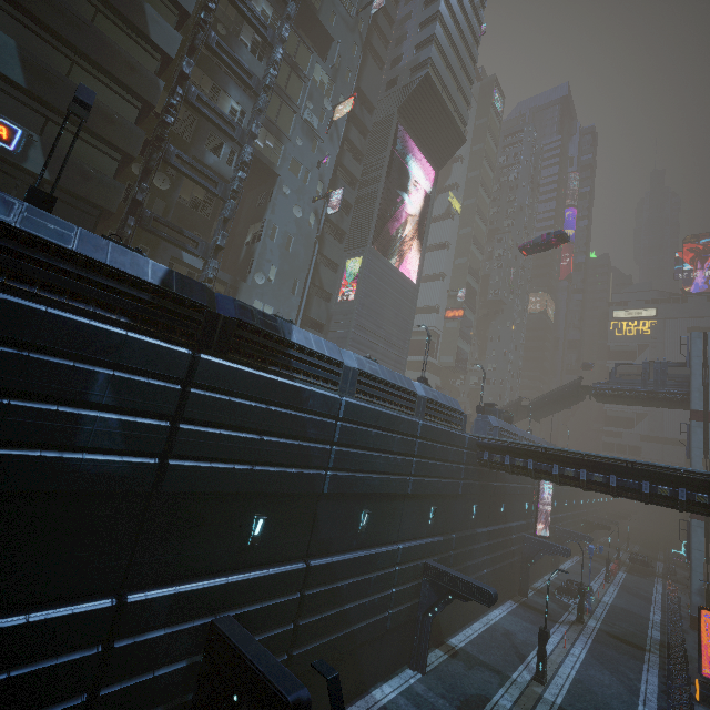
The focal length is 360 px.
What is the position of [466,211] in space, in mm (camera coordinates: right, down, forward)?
(20434, -26330, 65062)

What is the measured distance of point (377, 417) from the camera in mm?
15484

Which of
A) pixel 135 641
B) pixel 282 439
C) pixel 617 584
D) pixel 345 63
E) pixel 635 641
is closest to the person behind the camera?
pixel 135 641

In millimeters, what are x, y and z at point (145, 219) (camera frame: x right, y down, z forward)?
(-10732, -6974, 18219)

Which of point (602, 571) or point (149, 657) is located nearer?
point (149, 657)

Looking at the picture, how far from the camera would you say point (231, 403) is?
10.3m

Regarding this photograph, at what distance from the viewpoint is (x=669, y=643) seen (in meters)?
23.9

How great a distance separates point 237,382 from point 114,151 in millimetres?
14266

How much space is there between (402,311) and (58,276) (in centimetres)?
3116

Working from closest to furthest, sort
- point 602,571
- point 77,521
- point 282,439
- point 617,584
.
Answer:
point 77,521 → point 282,439 → point 617,584 → point 602,571

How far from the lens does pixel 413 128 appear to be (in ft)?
122

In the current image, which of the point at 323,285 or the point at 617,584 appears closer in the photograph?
the point at 323,285

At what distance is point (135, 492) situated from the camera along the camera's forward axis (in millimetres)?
8477

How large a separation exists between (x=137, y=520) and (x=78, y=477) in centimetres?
186

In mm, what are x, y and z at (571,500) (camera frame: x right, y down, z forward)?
(29745, 20008, 48688)

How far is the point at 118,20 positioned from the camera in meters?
16.6

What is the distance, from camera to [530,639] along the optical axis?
23.1 meters

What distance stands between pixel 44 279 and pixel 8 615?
266 inches

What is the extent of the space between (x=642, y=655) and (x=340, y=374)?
29.8 meters

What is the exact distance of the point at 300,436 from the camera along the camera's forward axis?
40.2ft

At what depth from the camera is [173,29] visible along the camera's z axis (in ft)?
59.5

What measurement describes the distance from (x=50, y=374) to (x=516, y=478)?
3171cm

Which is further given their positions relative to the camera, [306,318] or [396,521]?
[306,318]
